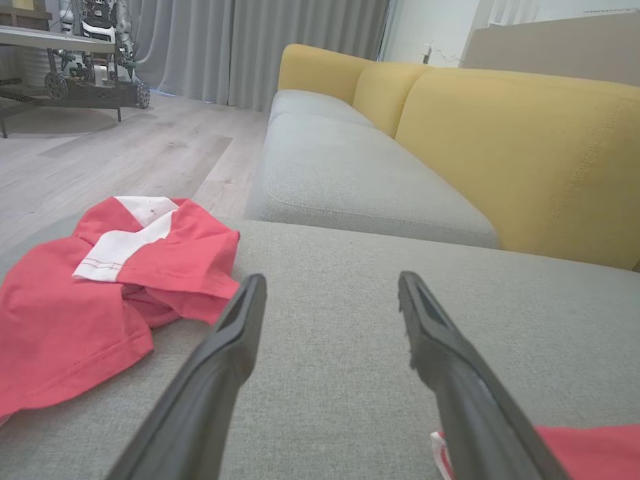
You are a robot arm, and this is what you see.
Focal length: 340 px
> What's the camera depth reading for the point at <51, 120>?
I'd estimate 197.4 centimetres.
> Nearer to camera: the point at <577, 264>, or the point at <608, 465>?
The point at <608, 465> is nearer.
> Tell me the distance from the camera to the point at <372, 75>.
It's 224.5 centimetres away.
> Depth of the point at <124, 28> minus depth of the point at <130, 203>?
It's 206.1 centimetres deeper.
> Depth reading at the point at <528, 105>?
About 78.8 centimetres from the camera.
